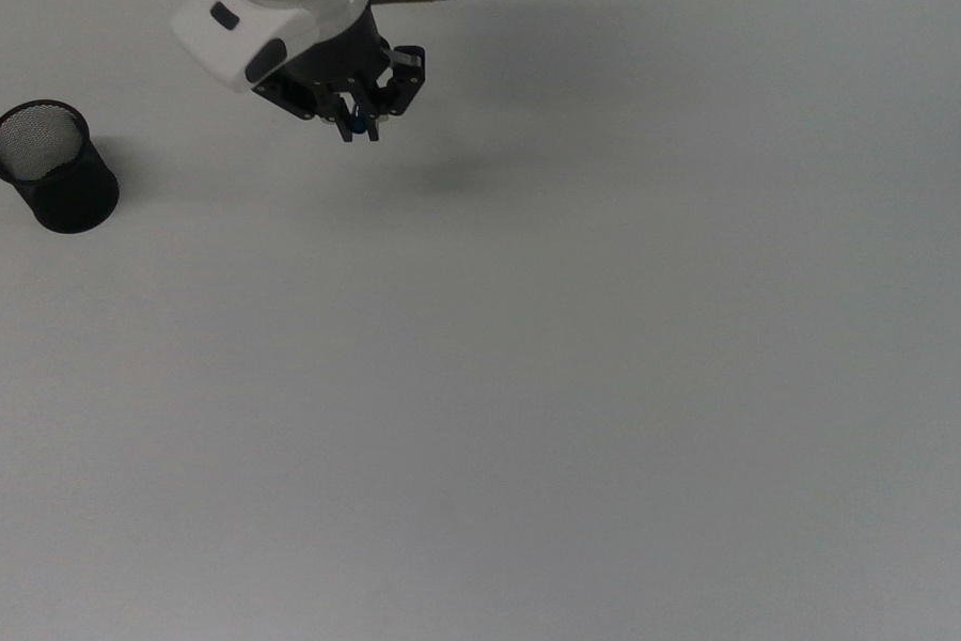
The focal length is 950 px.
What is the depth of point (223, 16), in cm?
58.1
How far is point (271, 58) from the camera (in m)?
0.59
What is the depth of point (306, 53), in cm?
62.9
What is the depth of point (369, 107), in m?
0.74
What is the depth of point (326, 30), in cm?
60.0
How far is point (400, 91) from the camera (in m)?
0.72
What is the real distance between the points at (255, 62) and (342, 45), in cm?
7.0
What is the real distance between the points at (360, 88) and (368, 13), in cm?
6.9
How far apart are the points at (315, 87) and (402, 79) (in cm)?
6.4
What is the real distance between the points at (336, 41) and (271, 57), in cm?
5.1
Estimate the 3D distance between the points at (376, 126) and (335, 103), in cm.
4.0
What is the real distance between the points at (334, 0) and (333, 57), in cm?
6.0
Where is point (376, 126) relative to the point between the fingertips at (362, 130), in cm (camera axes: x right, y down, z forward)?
1.4, 0.0, -1.9
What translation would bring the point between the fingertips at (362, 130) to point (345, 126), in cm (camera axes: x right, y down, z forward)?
-1.1, 0.0, -2.2
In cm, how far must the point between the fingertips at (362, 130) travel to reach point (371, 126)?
2.9
